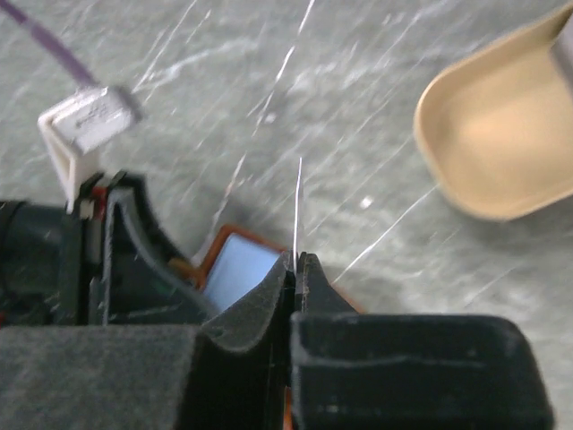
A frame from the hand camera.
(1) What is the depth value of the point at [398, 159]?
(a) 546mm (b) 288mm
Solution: (b) 288mm
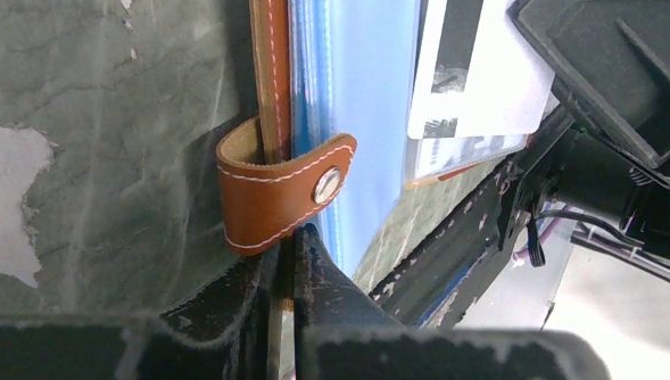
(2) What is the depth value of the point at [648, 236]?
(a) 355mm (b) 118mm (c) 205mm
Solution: (a) 355mm
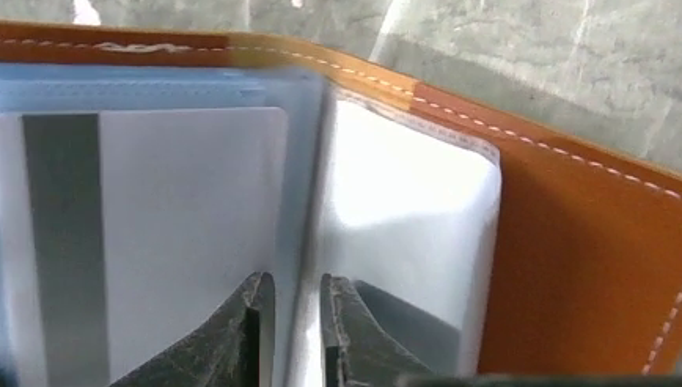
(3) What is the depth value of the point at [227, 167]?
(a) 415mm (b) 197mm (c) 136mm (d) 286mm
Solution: (c) 136mm
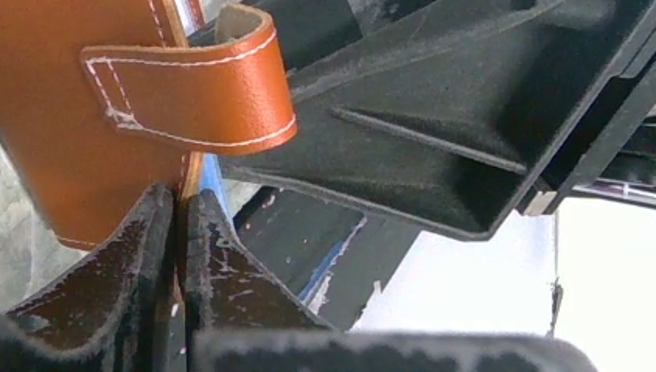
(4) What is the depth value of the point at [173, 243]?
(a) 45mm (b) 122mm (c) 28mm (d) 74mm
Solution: (b) 122mm
